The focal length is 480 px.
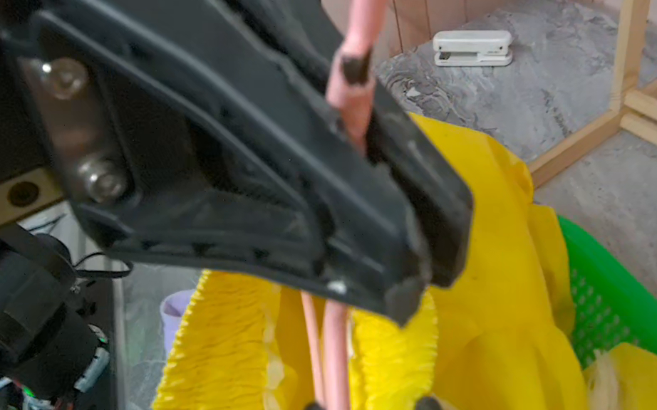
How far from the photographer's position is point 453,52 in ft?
2.087

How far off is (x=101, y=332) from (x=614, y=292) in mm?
425

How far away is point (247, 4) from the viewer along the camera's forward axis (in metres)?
0.069

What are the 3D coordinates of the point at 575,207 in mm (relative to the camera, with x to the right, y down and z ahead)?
(233, 1, 430)

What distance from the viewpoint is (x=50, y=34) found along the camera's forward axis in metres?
0.080

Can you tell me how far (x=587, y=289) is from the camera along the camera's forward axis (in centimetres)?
29.7

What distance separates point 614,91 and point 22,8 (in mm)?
511

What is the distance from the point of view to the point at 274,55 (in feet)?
0.218

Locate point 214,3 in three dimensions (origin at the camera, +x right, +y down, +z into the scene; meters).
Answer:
(-0.016, -0.028, 0.069)

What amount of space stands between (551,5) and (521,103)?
0.248m

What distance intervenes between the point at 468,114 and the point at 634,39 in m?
0.193

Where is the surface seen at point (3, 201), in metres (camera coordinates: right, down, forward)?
(-0.067, -0.002, 0.107)

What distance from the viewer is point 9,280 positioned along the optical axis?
357mm

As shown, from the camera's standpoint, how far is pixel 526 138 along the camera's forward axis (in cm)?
50.6

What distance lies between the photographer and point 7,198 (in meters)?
0.108

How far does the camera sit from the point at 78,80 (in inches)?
3.41
